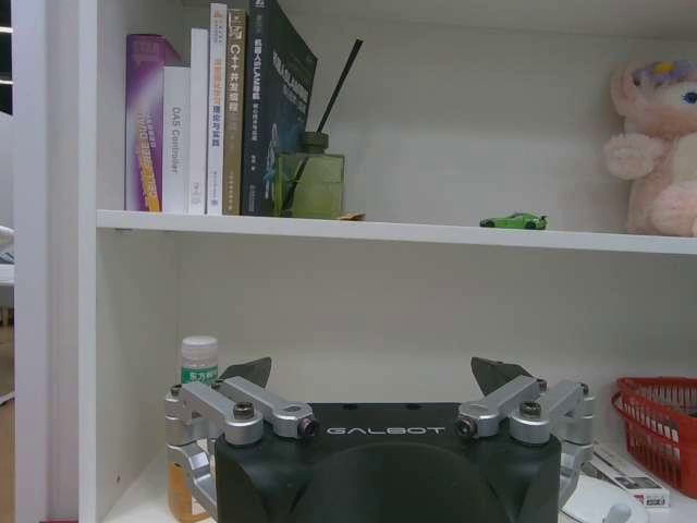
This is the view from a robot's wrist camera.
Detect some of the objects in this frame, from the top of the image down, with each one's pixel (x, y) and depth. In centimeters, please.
1. brown book: [236, 19], 48.0 cm
2. purple book: [147, 56], 48.4 cm
3. dark blue book: [281, 67], 54.0 cm
4. white book: [198, 84], 48.4 cm
5. white book: [175, 142], 49.3 cm
6. pink plush toy: [657, 150], 58.7 cm
7. white book: [215, 158], 49.0 cm
8. green glass diffuser bottle: [309, 183], 55.8 cm
9. black reed stick: [288, 202], 56.4 cm
10. green toy car: [517, 220], 53.6 cm
11. red plastic basket: [660, 428], 59.6 cm
12. white box: [606, 464], 60.6 cm

